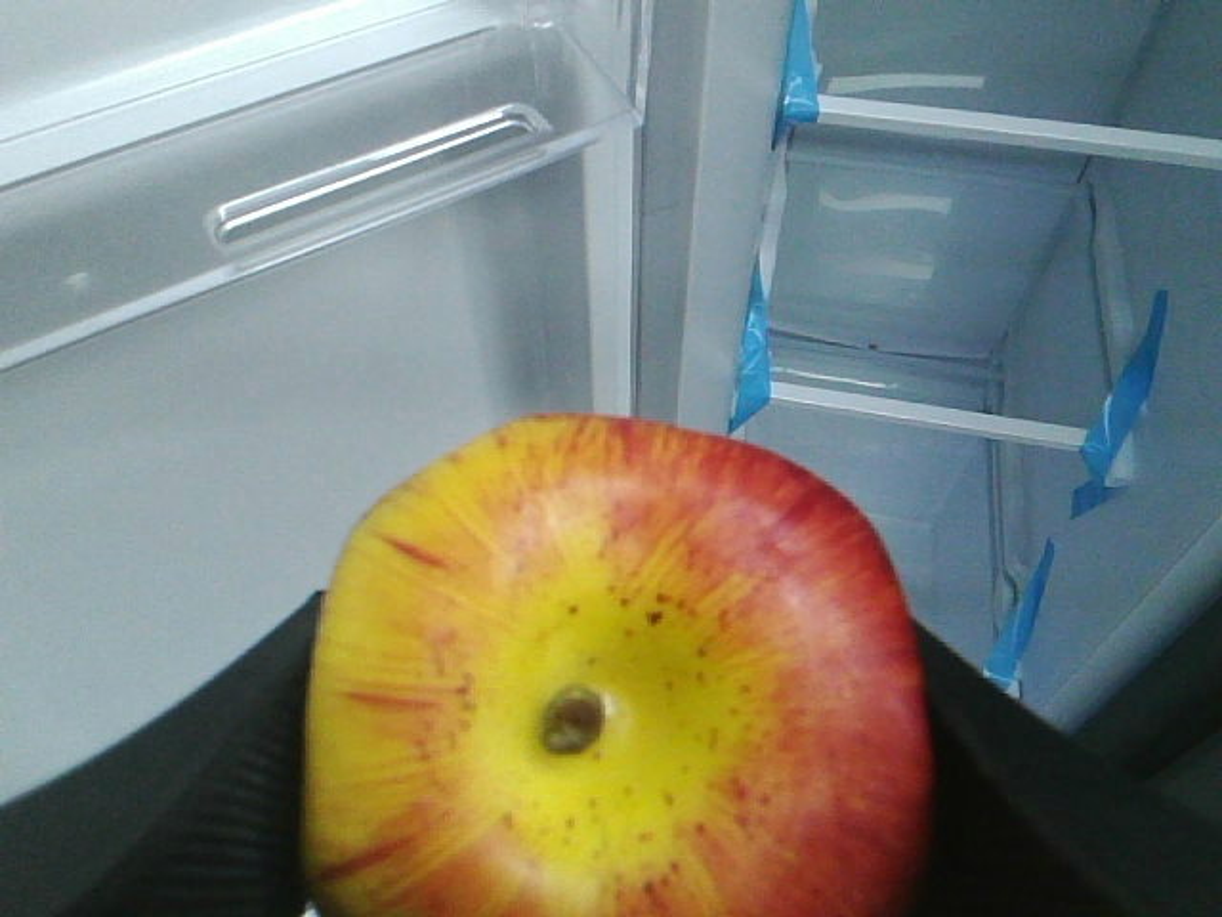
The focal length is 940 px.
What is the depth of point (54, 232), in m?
0.21
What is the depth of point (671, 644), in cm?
9.1
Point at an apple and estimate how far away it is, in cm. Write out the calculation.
Pixel: (617, 682)
Edges: (314, 665), (919, 665)
Size in the image = 919 - 314 = 605 px
Actual size: about 5.9 cm
Distance = focal length * actual size / size in the image = 940 * 5.9 / 605 = 9.2 cm
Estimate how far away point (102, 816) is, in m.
0.07
